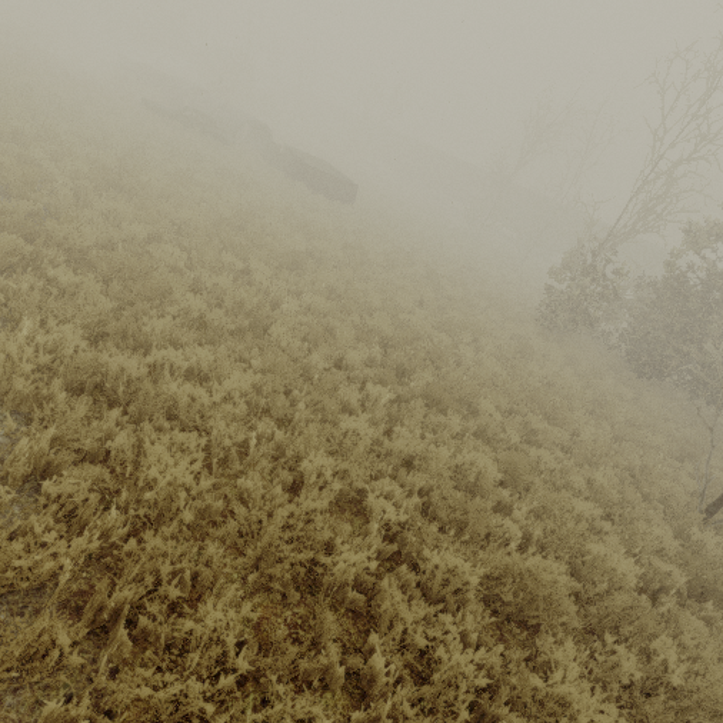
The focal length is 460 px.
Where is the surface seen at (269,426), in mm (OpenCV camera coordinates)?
(-1203, 831, 6025)

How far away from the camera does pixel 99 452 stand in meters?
4.64

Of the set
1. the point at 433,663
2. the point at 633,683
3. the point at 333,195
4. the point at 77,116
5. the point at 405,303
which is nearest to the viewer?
the point at 433,663

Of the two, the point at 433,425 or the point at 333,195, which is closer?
the point at 433,425

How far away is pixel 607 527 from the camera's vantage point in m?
7.20

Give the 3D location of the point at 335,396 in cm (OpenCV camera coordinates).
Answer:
(-41, 52, 707)

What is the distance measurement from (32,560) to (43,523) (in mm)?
502

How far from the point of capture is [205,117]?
73.9 ft

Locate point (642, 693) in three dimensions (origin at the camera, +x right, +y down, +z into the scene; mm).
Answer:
(2889, 3399, 4966)

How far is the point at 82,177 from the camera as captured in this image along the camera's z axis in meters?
10.2

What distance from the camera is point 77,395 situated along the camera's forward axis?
5.29 meters

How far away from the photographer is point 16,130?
1085 cm

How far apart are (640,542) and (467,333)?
620cm

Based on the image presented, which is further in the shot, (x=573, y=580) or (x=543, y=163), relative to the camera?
(x=543, y=163)

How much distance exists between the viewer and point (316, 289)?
34.8 ft

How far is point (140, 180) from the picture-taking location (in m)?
11.2

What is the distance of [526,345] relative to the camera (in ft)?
43.0

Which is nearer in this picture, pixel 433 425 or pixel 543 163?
pixel 433 425

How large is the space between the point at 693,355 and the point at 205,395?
14.9 metres

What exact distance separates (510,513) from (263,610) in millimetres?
3959

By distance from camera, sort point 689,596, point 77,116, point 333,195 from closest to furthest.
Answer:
1. point 689,596
2. point 77,116
3. point 333,195

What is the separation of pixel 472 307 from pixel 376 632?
485 inches
